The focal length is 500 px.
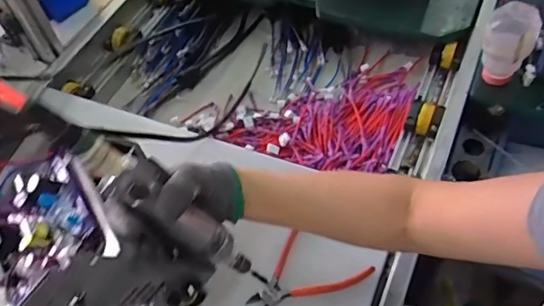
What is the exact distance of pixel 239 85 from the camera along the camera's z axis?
87.4 cm

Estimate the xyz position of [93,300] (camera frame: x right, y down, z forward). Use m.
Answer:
(-0.154, 0.128, 0.433)

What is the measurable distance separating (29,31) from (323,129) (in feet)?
1.609

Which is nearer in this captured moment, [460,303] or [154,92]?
[154,92]

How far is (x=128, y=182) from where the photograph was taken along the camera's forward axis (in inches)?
17.18

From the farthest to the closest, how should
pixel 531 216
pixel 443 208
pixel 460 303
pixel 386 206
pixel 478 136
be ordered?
pixel 460 303 > pixel 478 136 > pixel 386 206 > pixel 443 208 > pixel 531 216

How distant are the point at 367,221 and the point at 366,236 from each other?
17 millimetres

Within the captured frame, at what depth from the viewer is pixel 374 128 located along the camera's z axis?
30.41 inches

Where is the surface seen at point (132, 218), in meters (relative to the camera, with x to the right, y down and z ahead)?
(-0.124, 0.058, 0.446)

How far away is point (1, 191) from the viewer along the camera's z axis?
49.6 cm

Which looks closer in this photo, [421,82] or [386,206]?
[386,206]

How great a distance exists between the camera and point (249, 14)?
100.0 cm

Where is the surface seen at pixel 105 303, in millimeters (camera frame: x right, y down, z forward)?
(-148, 134, 446)

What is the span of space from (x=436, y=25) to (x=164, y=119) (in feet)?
1.552

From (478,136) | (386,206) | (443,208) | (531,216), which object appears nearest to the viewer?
(531,216)

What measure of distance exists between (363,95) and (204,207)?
1.423 ft

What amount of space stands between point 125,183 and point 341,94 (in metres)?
0.487

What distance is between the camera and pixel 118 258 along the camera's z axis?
42.5 centimetres

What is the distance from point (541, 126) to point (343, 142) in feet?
0.919

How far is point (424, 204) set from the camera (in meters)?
0.452

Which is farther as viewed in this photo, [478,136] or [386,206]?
[478,136]

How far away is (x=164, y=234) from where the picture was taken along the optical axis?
468 millimetres

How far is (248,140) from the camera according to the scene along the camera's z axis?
2.575 feet
